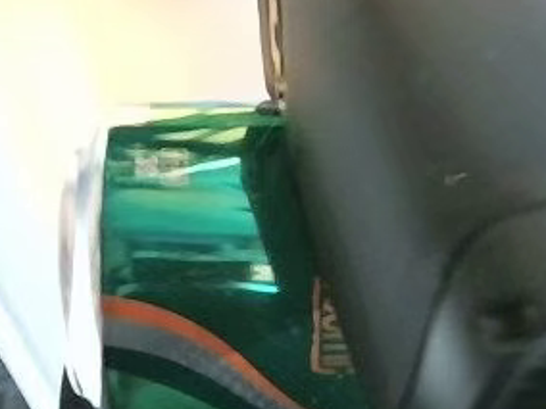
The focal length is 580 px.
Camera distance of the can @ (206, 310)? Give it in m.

About 0.079m.

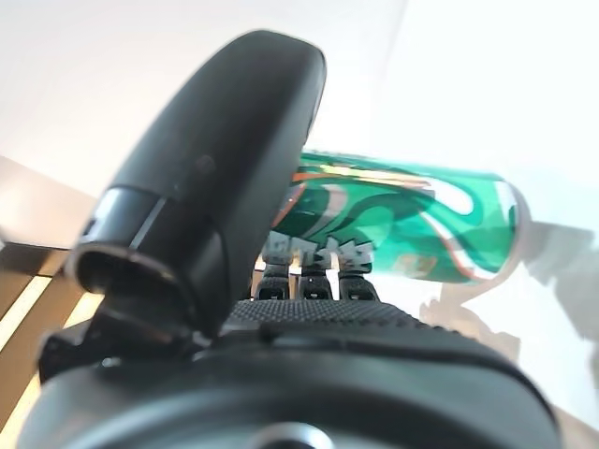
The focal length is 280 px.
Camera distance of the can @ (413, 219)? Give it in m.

About 0.131m.

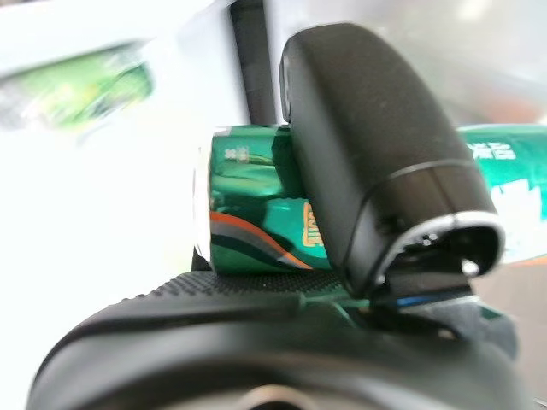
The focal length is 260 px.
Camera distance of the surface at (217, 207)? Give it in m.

About 0.078m.

